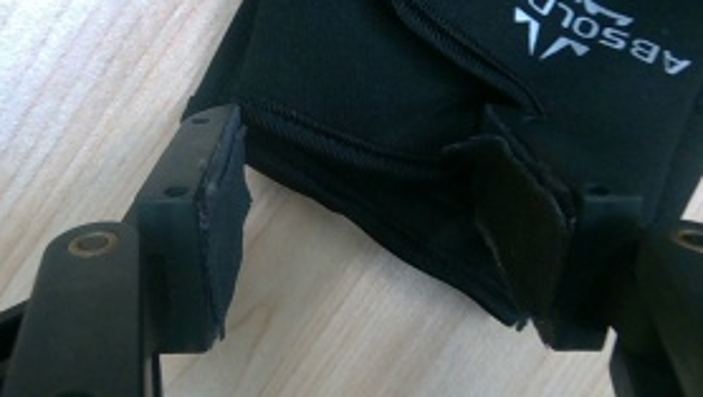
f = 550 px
Query: The surface at [552, 185] is how far from the camera? Roughly is fine.
Result: 0.08 m
Query: Find out if the surface at [183, 163] is farther than 0.03 m from the camera
Write 1 for yes and 0 for no.
Result: 1
Query: I'm trying to tell which is farther from the camera, the surface at [158, 175] or the surface at [686, 82].
Result: the surface at [686, 82]
Query: Which one is more in the foreground, the surface at [312, 294] or the surface at [94, 269]?
Result: the surface at [94, 269]
Query: So how far away from us is the surface at [509, 352] in this picture? Roughly is fine.
Result: 0.14 m
Query: Straight-line distance, the surface at [686, 82] to the surface at [158, 175]? Roughly is fine.
Result: 0.11 m
